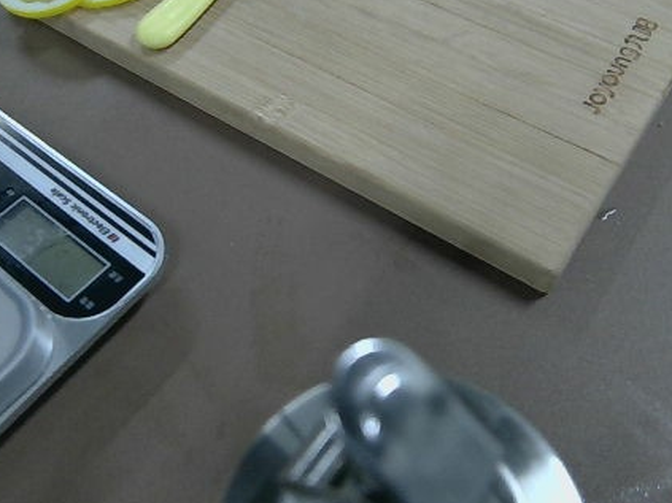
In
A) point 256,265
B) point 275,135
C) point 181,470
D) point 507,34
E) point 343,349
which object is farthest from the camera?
point 507,34

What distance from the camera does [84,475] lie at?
26.7 cm

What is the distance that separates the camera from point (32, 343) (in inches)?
10.06

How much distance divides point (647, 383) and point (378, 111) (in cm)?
15.7

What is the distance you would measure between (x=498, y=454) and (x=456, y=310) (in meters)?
0.069

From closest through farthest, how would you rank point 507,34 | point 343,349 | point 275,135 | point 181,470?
point 181,470
point 343,349
point 275,135
point 507,34

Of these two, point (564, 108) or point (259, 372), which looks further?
point (564, 108)

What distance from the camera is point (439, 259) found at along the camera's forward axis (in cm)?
30.8

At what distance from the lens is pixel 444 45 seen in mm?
348

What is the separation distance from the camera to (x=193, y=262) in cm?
31.1

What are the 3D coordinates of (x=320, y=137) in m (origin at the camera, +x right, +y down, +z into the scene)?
(-0.007, -0.051, 0.323)

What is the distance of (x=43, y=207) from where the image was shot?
303mm

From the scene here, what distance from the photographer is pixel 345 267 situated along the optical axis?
0.307 m

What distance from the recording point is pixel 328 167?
324 millimetres

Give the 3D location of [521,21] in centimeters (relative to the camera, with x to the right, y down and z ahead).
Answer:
(9.1, -11.3, 35.5)

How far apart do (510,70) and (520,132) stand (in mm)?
37

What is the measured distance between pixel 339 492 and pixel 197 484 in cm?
6.0

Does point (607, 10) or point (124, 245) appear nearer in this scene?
point (124, 245)

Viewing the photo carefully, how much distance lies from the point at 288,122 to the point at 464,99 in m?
0.081

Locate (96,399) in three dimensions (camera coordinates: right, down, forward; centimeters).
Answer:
(-9.1, 5.6, 28.1)

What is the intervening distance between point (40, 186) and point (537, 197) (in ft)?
0.681

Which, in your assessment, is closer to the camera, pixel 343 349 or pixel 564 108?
pixel 343 349

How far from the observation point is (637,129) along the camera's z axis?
0.318 metres
